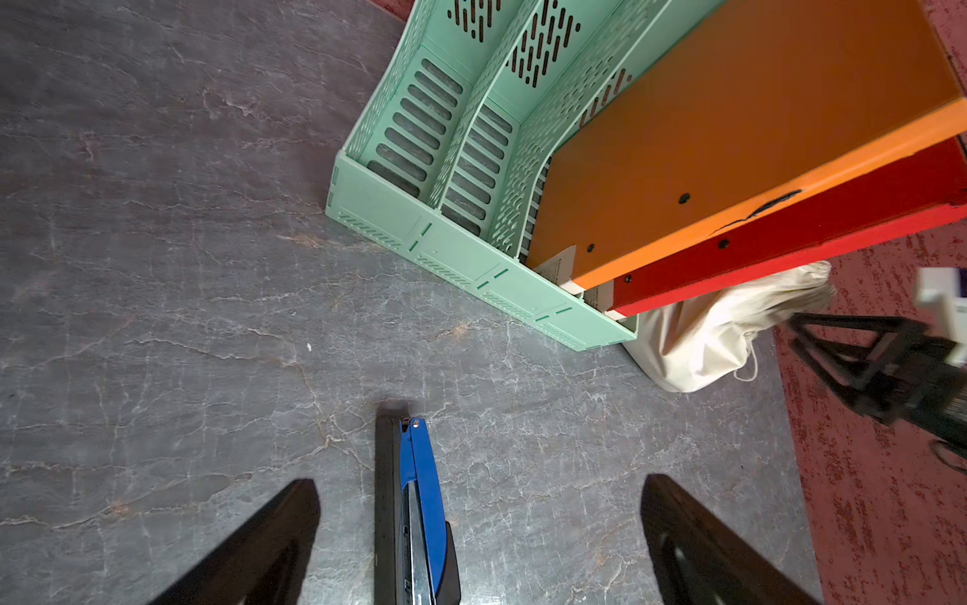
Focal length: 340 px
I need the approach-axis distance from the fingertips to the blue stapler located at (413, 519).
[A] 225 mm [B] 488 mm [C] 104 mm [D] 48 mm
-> C
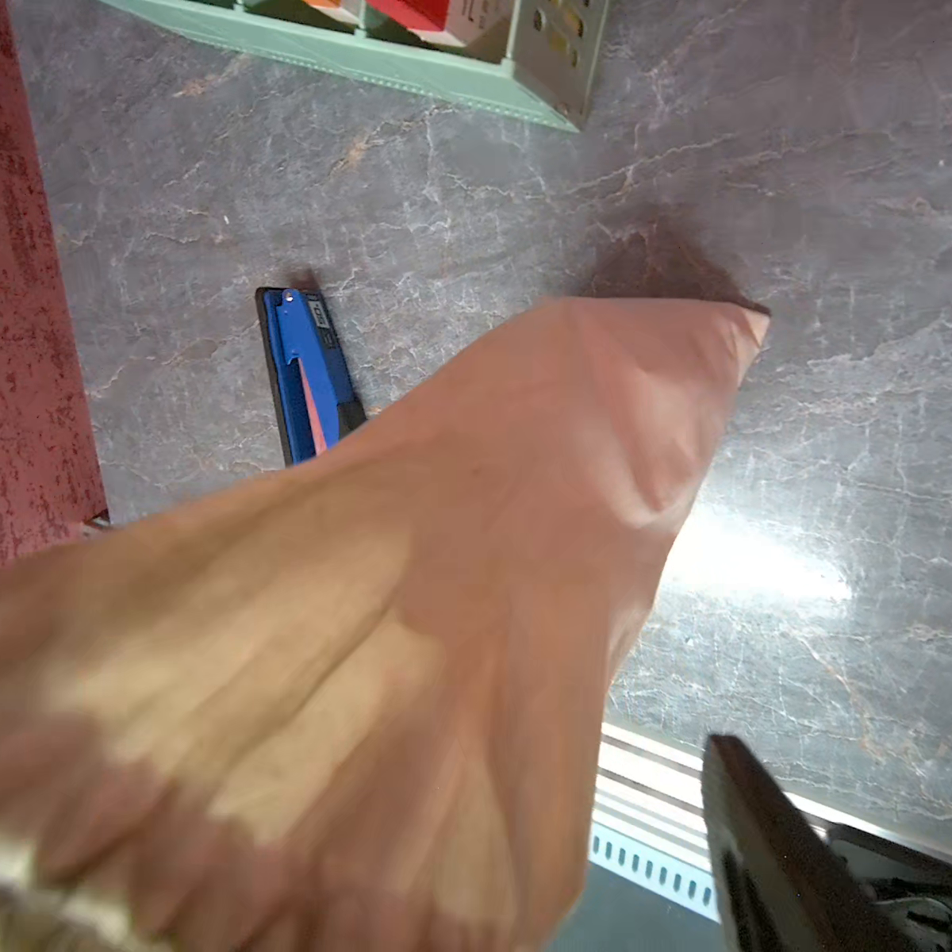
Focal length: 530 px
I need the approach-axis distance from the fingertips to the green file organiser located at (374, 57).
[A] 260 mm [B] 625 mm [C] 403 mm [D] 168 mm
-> A
